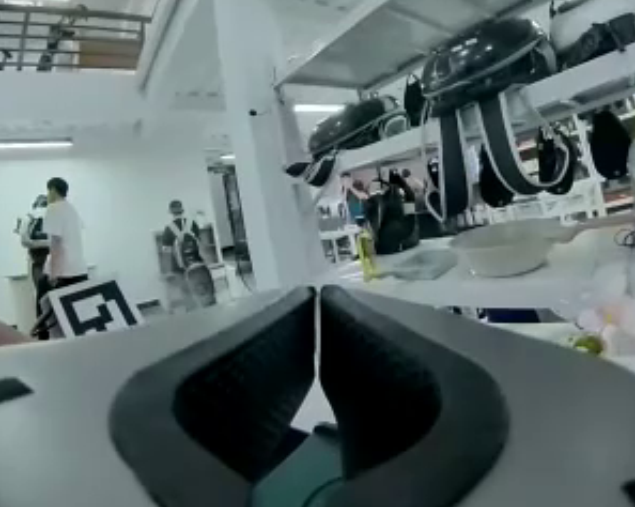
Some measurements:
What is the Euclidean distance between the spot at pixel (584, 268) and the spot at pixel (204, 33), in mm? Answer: 2379 mm
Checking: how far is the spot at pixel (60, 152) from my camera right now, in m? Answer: 3.509 m
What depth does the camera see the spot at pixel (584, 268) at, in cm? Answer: 62.8 cm
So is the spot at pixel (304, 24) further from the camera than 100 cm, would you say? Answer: yep
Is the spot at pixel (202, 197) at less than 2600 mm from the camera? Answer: nope
